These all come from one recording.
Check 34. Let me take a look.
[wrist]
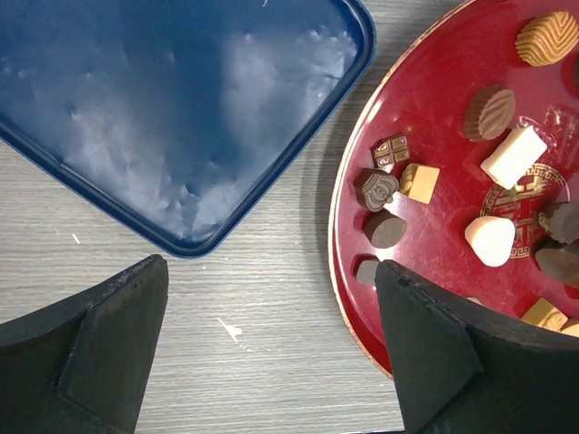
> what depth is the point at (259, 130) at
24 centimeters
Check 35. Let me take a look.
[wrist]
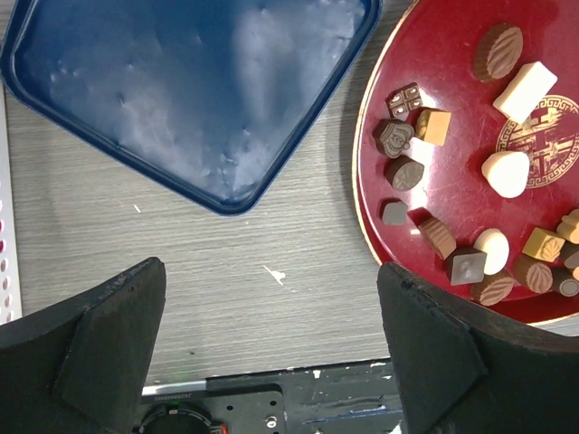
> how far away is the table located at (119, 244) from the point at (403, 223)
22 centimeters
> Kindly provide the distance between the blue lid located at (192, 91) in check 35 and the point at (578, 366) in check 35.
26 centimeters
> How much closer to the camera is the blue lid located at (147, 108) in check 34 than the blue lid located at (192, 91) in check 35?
3 centimeters
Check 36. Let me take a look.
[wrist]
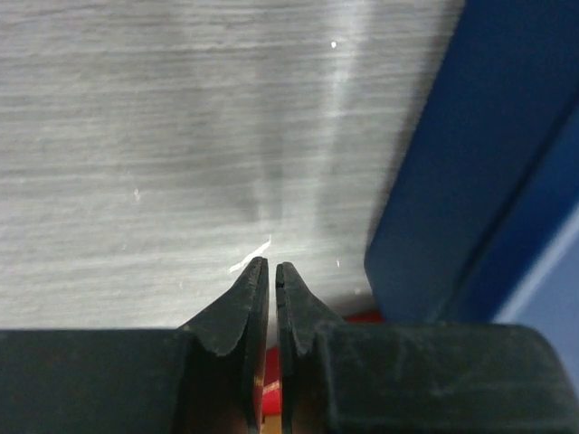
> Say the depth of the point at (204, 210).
16 centimeters
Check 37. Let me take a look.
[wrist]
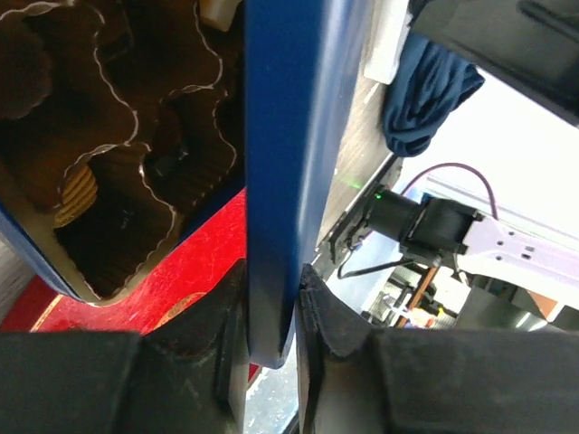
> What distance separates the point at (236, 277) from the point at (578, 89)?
15 centimeters
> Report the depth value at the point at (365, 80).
39 centimeters
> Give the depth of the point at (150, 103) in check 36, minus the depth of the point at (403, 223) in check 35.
-19 centimeters
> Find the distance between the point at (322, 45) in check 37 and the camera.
6 centimeters
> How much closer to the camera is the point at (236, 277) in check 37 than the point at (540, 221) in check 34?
16 centimeters
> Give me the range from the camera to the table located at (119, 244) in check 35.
30 centimeters
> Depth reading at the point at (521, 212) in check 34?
28 centimeters
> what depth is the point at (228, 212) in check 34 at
25 centimeters
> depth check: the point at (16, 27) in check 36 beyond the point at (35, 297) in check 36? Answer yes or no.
No
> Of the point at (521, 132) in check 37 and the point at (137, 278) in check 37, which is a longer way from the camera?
The point at (521, 132) in check 37
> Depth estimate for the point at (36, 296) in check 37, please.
16 centimeters
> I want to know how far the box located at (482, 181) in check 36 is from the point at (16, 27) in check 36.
14 centimeters
